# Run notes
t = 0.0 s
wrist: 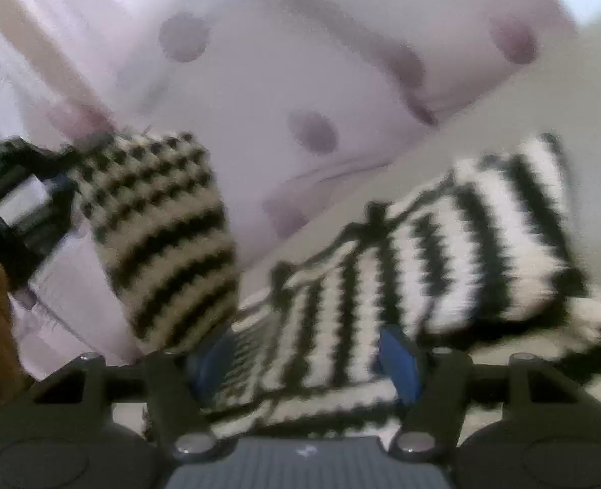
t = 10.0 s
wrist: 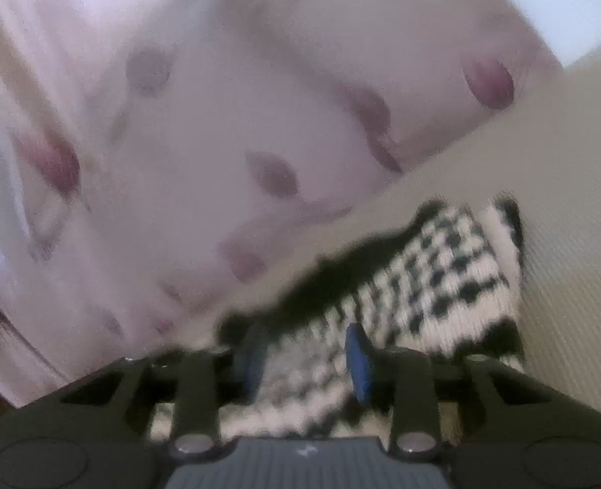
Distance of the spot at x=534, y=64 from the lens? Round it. 34 cm.
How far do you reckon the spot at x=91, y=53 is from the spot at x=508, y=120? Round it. 57 cm.
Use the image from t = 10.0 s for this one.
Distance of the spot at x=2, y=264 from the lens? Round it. 72 cm.
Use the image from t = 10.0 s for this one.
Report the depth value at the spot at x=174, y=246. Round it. 59 cm.
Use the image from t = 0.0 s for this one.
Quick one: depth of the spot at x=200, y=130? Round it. 55 cm.
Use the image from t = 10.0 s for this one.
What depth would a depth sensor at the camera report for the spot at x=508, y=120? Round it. 36 cm.
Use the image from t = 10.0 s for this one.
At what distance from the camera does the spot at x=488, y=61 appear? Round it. 36 cm.
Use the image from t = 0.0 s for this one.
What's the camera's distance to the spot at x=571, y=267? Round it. 16 cm.
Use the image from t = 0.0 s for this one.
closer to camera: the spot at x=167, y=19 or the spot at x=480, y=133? The spot at x=480, y=133.
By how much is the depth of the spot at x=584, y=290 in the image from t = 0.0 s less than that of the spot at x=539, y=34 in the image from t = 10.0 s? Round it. 18 cm.
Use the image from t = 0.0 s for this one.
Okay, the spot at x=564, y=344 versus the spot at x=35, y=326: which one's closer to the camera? The spot at x=564, y=344.
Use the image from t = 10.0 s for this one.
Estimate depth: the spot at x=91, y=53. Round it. 45 cm.
